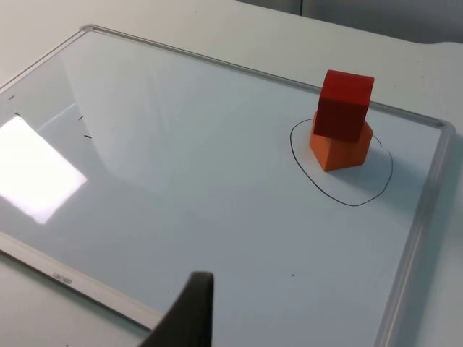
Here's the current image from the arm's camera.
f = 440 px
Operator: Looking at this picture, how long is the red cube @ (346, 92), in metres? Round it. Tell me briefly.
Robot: The longest measurement of the red cube @ (346, 92) is around 0.07 m.
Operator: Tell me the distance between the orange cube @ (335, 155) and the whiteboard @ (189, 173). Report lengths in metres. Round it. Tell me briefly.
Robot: The segment joining the orange cube @ (335, 155) and the whiteboard @ (189, 173) has a length of 0.17 m.
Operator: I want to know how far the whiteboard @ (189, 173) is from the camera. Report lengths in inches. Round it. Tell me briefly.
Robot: The whiteboard @ (189, 173) is at a depth of 20 in.
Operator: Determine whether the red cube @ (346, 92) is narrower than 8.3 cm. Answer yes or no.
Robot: Yes.
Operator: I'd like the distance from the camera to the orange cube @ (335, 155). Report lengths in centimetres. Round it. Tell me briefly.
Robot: The camera is separated from the orange cube @ (335, 155) by 49 cm.
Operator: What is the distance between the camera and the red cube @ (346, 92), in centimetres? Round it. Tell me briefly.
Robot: Along the camera's viewing axis, the red cube @ (346, 92) is 44 cm out.
